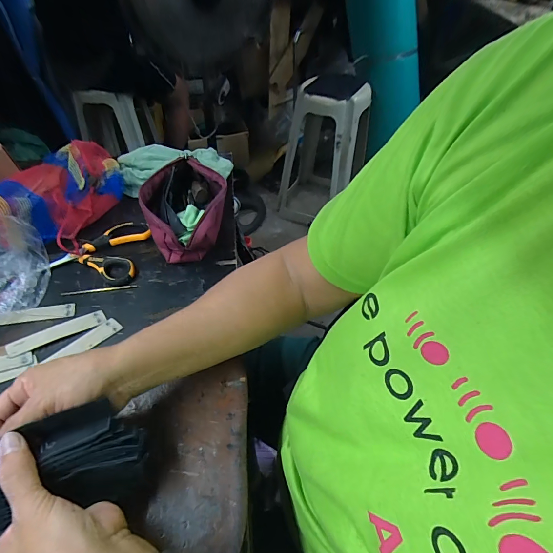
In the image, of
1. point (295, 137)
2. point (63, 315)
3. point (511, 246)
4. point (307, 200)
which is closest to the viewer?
point (511, 246)

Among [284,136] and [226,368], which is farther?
[284,136]

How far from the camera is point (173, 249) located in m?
0.49

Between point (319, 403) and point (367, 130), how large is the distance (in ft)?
4.58

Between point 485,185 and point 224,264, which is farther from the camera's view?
point 224,264

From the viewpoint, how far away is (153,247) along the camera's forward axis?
52.1cm

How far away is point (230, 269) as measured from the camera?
0.50 m

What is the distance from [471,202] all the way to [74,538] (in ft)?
1.01

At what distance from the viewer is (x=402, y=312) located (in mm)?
229

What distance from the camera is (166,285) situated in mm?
472

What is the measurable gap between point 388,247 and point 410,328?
0.07m

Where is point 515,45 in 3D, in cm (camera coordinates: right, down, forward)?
(12.0, -11.6, 20.3)

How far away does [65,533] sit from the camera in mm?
185

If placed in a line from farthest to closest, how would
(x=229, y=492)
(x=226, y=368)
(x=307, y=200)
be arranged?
(x=307, y=200) → (x=226, y=368) → (x=229, y=492)

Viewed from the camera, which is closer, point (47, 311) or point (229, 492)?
point (229, 492)

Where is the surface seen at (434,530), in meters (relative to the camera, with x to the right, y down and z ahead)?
(0.082, 0.135, 0.174)

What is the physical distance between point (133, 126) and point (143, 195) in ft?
5.07

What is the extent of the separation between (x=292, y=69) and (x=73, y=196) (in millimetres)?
1419

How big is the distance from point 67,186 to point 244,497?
1.761 ft

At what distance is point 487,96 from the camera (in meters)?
0.20

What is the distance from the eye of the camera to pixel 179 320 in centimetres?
30.9

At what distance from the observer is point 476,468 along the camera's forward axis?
0.18 meters

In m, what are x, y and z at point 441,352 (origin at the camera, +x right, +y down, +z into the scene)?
(0.095, 0.046, 0.205)
